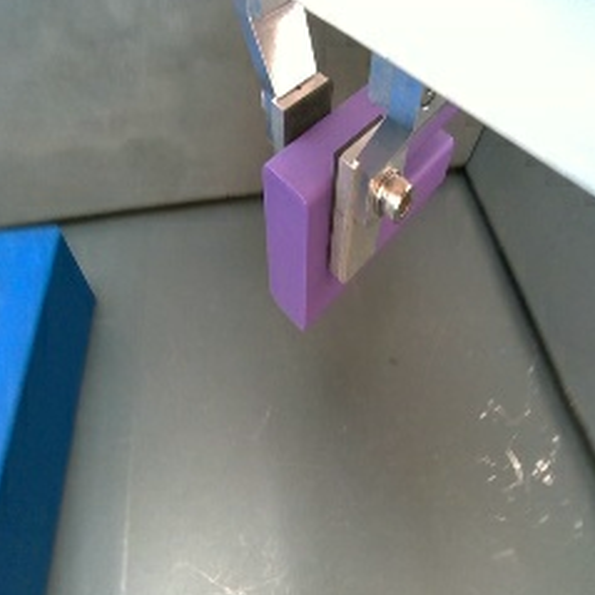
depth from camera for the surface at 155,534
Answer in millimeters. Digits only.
192
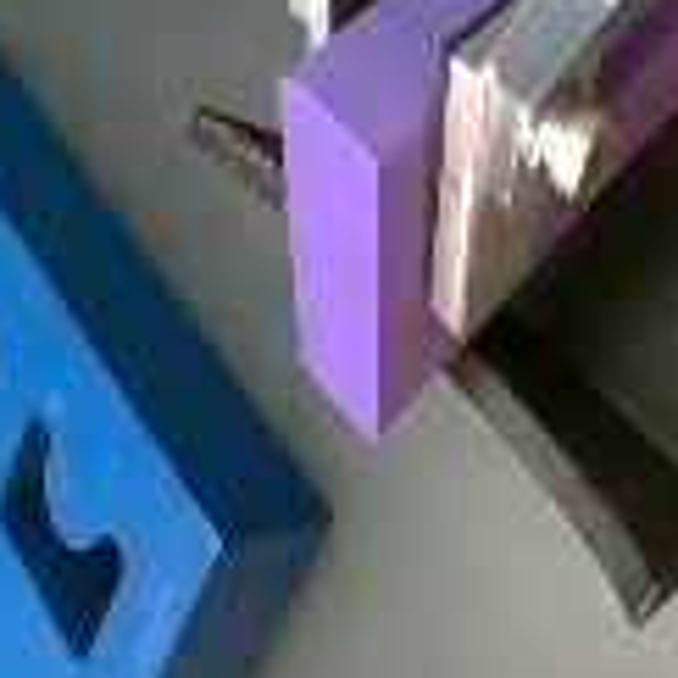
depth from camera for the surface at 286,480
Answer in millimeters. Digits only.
256
